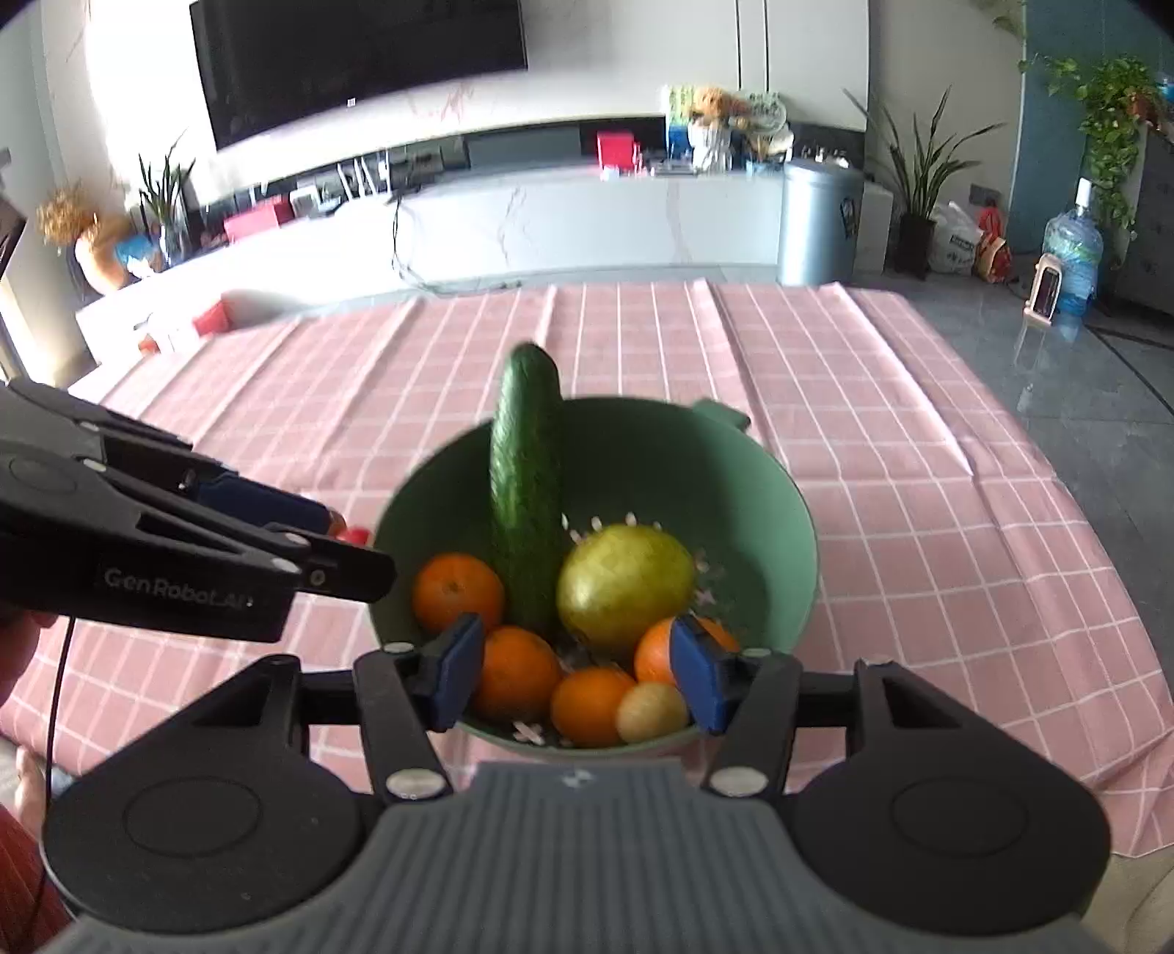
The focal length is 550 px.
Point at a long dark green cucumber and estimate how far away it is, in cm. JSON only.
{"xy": [524, 500], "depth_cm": 26.0}
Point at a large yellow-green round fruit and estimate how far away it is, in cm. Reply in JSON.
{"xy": [624, 584], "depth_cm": 23.4}
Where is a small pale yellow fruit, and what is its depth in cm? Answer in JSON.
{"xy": [651, 710], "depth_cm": 18.9}
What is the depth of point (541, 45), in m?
1.350
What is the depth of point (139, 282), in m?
1.613
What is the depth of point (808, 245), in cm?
137.0
